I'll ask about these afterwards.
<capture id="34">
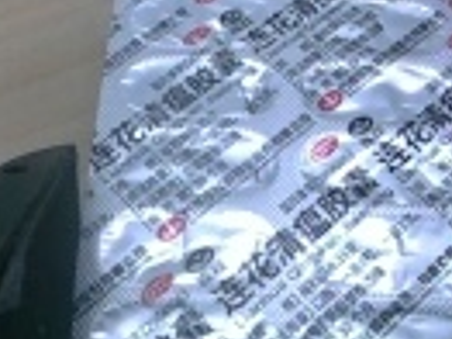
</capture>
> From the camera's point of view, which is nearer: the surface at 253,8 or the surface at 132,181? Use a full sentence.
Between the surface at 132,181 and the surface at 253,8, the nearer to the camera turns out to be the surface at 132,181.
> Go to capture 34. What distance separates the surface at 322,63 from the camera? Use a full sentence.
Relative to the camera, the surface at 322,63 sits at a depth of 11.1cm.
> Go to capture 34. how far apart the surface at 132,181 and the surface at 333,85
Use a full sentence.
Measured in 3D, the distance from the surface at 132,181 to the surface at 333,85 is 3.2cm.
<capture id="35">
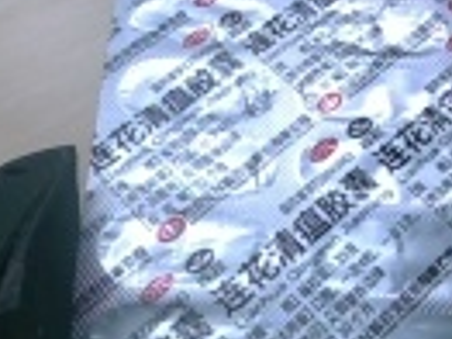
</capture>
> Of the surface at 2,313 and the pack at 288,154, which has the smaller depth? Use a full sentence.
Between the surface at 2,313 and the pack at 288,154, the one closer to the camera is the surface at 2,313.
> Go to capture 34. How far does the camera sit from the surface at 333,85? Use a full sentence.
In camera coordinates, the surface at 333,85 has a depth of 10.8cm.
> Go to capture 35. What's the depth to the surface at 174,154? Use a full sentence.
The z-distance from the camera to the surface at 174,154 is 10.0cm.
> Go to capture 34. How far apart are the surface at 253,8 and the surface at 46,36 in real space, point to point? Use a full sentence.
The real-world distance between the surface at 253,8 and the surface at 46,36 is approximately 5.0cm.
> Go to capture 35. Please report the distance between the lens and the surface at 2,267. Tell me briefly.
The scene depth at the surface at 2,267 is 7.3cm.
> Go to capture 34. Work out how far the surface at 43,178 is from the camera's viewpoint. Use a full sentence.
The estimated depth of the surface at 43,178 from the camera is 8.7cm.
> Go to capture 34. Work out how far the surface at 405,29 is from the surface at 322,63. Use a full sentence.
A straight line from the surface at 405,29 to the surface at 322,63 would be 1.6cm long.
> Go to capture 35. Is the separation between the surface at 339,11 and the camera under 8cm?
no
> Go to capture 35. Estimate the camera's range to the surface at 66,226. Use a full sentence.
The distance from the camera to the surface at 66,226 is 9.1cm.
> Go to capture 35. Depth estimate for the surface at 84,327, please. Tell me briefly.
From the lens, the surface at 84,327 is about 9.1cm away.
